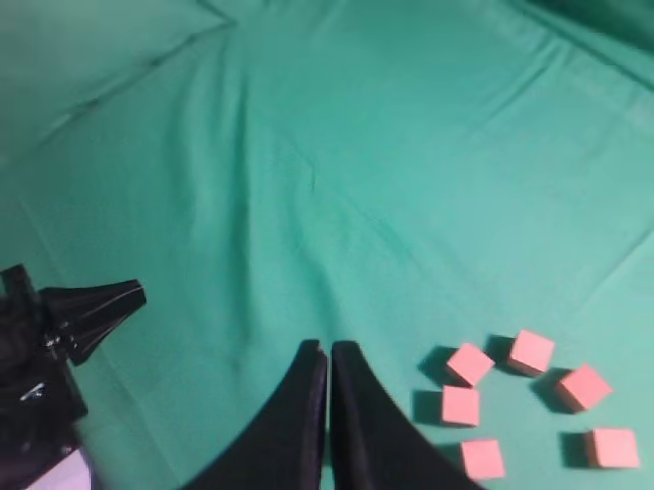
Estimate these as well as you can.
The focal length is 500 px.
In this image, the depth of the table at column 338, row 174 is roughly 0.628 metres.
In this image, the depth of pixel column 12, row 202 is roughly 0.674 metres.
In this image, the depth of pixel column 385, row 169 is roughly 0.622 metres.
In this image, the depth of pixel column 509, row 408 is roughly 0.470 metres.
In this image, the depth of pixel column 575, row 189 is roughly 0.573 metres.
